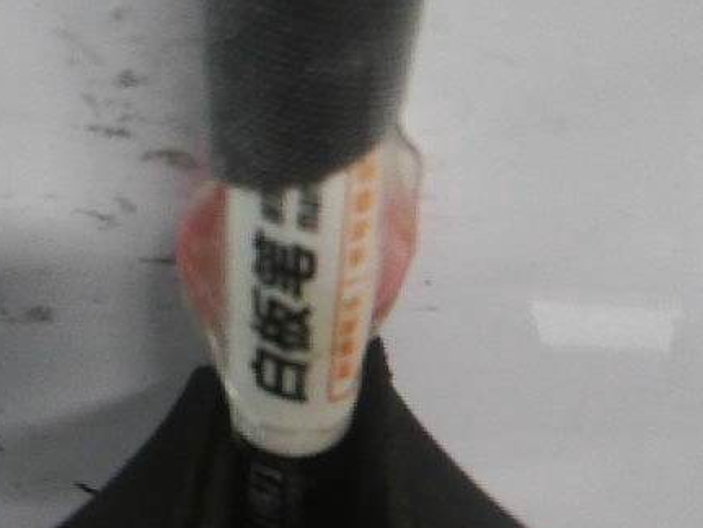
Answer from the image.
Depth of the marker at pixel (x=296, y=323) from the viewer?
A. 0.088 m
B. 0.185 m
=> A. 0.088 m
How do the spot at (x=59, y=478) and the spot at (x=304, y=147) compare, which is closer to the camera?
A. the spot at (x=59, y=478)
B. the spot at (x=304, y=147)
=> B. the spot at (x=304, y=147)
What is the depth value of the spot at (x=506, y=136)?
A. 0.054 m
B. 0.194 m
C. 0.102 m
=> C. 0.102 m
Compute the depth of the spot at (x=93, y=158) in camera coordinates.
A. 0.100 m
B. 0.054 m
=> A. 0.100 m
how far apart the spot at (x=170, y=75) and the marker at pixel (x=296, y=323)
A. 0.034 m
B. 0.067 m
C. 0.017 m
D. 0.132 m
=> A. 0.034 m
